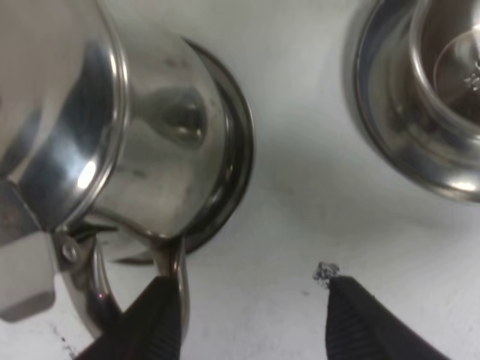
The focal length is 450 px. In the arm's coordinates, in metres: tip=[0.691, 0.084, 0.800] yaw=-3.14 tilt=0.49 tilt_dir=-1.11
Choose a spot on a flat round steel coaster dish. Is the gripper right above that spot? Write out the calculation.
Flat round steel coaster dish: pixel (238, 160)
Where the gripper would land: (284, 265)
Offset right in the image ≈ -0.017 m
Offset up in the image ≈ 0.041 m
Image right, in the arm's axes = (cos(yaw), sin(yaw)) = (cos(-3.14), sin(-3.14)) = (-1.000, -0.002)
Image up, in the arm's axes = (-sin(yaw), cos(yaw)) = (0.002, -1.000)
Move = offset right × image right + offset up × image up = -0.017 × (-1.000, -0.002) + 0.041 × (0.002, -1.000) = (0.017, -0.041) m
Goal = tip + move = (0.691, 0.084) + (0.017, -0.041) = (0.708, 0.043) m
Distance to move = √(0.017² + (-0.041)²) = 0.044 m
Lined up (within 0.02 m)? 0.044 ≥ 0.02, so no
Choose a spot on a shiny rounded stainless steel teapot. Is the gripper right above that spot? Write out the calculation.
Shiny rounded stainless steel teapot: pixel (143, 150)
Where the gripper would land: (284, 265)
Offset right in the image ≈ -0.023 m
Offset up in the image ≈ 0.037 m
Image right, in the arm's axes = (cos(yaw), sin(yaw)) = (cos(-3.14), sin(-3.14)) = (-1.000, -0.002)
Image up, in the arm's axes = (-sin(yaw), cos(yaw)) = (0.002, -1.000)
Move = offset right × image right + offset up × image up = -0.023 × (-1.000, -0.002) + 0.037 × (0.002, -1.000) = (0.023, -0.037) m
Goal = tip + move = (0.691, 0.084) + (0.023, -0.037) = (0.714, 0.047) m
Distance to move = √(0.023² + (-0.037)²) = 0.044 m
Lined up (within 0.02 m)? 0.044 ≥ 0.02, so no
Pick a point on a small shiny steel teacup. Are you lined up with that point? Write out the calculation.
Small shiny steel teacup: pixel (450, 67)
Where the gripper would land: (284, 265)
Offset right in the image ≈ 0.060 m
Offset up in the image ≈ 0.072 m
Image right, in the arm's axes = (cos(yaw), sin(yaw)) = (cos(-3.14), sin(-3.14)) = (-1.000, -0.002)
Image up, in the arm's axes = (-sin(yaw), cos(yaw)) = (0.002, -1.000)
Move = offset right × image right + offset up × image up = 0.060 × (-1.000, -0.002) + 0.072 × (0.002, -1.000) = (-0.060, -0.072) m
Goal = tip + move = (0.691, 0.084) + (-0.060, -0.072) = (0.631, 0.012) m
Distance to move = √((-0.060)² + (-0.072)²) = 0.094 m
Lined up (within 0.02 m)? 0.094 ≥ 0.02, so no
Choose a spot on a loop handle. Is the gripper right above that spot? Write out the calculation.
Loop handle: pixel (178, 259)
Where the gripper would land: (284, 265)
Offset right in the image ≈ -0.040 m
Offset up in the image ≈ 0.002 m
Image right, in the arm's axes = (cos(yaw), sin(yaw)) = (cos(-3.14), sin(-3.14)) = (-1.000, -0.002)
Image up, in the arm's axes = (-sin(yaw), cos(yaw)) = (0.002, -1.000)
Move = offset right × image right + offset up × image up = -0.040 × (-1.000, -0.002) + 0.002 × (0.002, -1.000) = (0.040, -0.002) m
Goal = tip + move = (0.691, 0.084) + (0.040, -0.002) = (0.731, 0.082) m
Distance to move = √(0.040² + (-0.002)²) = 0.040 m
Lined up (within 0.02 m)? 0.040 ≥ 0.02, so no
